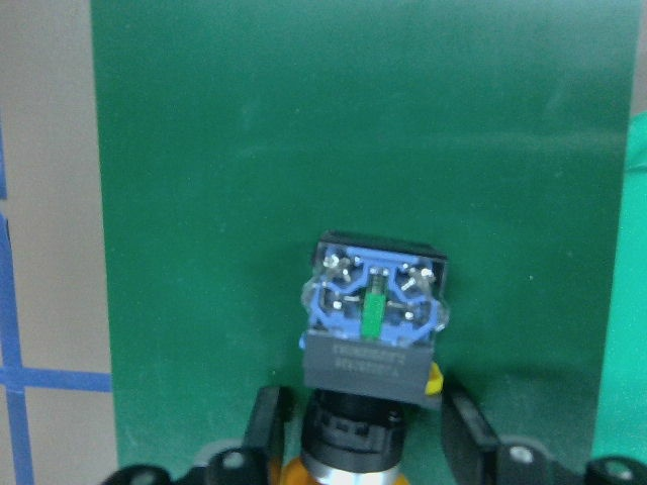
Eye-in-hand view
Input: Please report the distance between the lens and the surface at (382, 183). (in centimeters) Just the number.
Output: 13.8
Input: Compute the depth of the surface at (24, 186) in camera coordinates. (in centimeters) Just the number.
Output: 21.7
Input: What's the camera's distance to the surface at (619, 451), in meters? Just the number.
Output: 0.216
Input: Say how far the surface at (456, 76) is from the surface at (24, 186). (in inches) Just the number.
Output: 7.7
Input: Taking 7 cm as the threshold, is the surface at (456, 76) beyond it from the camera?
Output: yes
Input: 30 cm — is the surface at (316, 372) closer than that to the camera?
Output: yes
